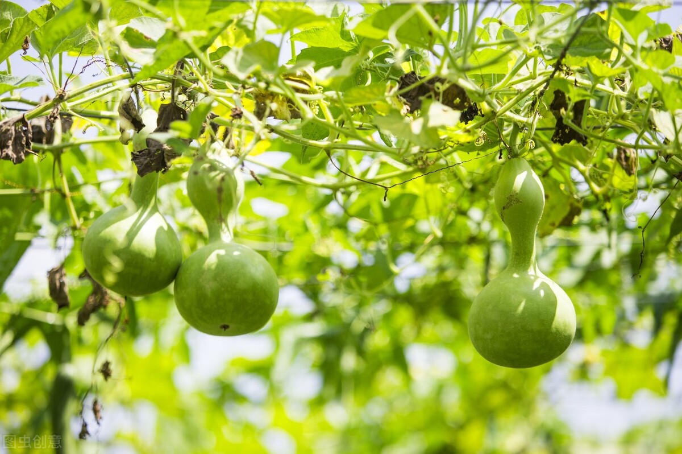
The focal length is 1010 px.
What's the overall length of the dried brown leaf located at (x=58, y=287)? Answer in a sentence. In real life, the dried brown leaf located at (x=58, y=287) is about 0.06 m long.
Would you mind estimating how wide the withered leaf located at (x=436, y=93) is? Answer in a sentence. Measured across, the withered leaf located at (x=436, y=93) comes to 0.04 m.
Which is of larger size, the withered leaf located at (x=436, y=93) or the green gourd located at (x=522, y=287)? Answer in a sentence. Between the withered leaf located at (x=436, y=93) and the green gourd located at (x=522, y=287), the physically larger object is the green gourd.
